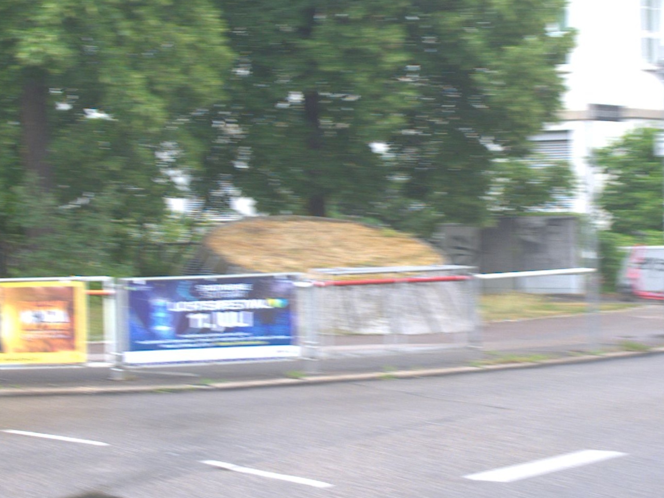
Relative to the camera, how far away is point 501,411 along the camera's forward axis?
14552 mm

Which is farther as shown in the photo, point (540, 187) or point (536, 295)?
point (540, 187)

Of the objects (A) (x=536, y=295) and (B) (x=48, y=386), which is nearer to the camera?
(B) (x=48, y=386)

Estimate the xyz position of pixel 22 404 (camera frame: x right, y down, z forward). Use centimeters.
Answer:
(-279, 140, 1590)

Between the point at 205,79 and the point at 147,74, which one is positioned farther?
the point at 205,79

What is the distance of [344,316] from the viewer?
2321 cm

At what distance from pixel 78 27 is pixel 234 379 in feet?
33.2

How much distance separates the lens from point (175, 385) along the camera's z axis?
58.6ft

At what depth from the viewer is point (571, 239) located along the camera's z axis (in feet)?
112

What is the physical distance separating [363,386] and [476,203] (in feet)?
47.8

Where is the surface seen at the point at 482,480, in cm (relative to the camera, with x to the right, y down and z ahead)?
(87, 133, 1035)

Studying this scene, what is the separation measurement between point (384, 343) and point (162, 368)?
13.1ft

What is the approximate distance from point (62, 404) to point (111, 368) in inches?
117

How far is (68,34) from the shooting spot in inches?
859

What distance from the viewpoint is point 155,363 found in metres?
18.3

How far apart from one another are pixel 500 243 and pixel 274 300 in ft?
54.0

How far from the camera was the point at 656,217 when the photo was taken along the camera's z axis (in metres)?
36.7

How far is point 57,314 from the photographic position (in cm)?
1821

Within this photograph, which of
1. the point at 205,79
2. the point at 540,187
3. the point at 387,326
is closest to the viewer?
the point at 387,326

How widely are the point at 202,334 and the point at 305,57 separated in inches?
495

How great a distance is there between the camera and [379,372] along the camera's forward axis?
18624 mm

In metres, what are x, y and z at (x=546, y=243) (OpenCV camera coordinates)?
(4.11, -0.10, 34.22)

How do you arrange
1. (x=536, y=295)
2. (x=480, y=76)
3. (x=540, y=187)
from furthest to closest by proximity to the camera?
(x=540, y=187)
(x=480, y=76)
(x=536, y=295)
